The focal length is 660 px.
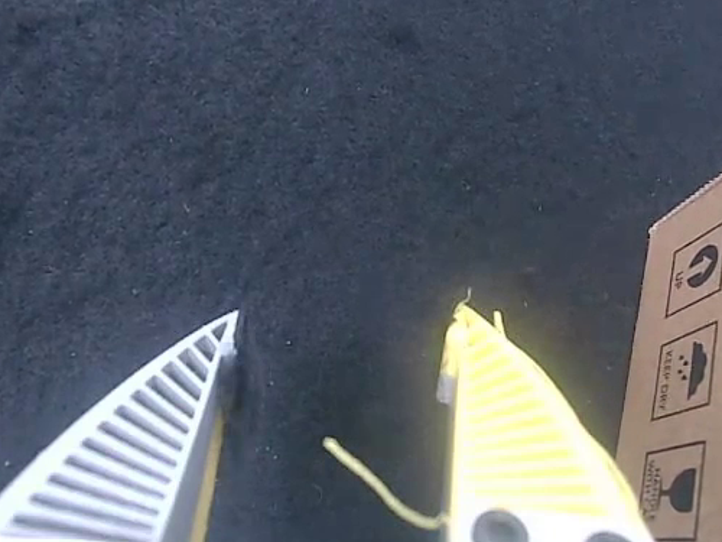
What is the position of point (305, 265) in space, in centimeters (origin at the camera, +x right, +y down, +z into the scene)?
(-1.7, -0.2, 19.9)

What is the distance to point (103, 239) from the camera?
18.8cm

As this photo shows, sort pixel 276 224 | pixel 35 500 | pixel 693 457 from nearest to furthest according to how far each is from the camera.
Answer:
1. pixel 35 500
2. pixel 693 457
3. pixel 276 224

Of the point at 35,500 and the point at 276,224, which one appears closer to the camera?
the point at 35,500

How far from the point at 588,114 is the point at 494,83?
37 millimetres

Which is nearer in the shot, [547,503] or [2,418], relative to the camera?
[547,503]

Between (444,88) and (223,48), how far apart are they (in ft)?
0.262

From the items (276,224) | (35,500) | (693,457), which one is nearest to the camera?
(35,500)

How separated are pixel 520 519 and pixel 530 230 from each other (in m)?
0.151

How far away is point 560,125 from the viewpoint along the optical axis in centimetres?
24.2

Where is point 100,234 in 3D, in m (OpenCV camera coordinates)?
(-0.076, -0.011, 0.188)

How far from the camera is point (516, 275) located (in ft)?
0.701

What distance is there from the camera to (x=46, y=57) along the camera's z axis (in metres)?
0.206

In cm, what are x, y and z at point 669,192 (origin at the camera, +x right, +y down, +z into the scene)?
(10.9, -2.8, 24.0)

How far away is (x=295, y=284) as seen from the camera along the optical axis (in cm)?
19.6

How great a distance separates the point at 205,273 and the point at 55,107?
0.241ft

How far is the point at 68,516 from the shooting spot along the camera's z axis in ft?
0.245

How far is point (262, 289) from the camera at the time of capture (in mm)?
193

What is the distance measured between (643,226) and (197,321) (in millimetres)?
153

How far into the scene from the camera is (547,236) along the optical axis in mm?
222

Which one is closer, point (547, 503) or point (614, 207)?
point (547, 503)

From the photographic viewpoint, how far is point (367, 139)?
22.1 cm

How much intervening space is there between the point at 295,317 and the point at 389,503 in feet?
0.185
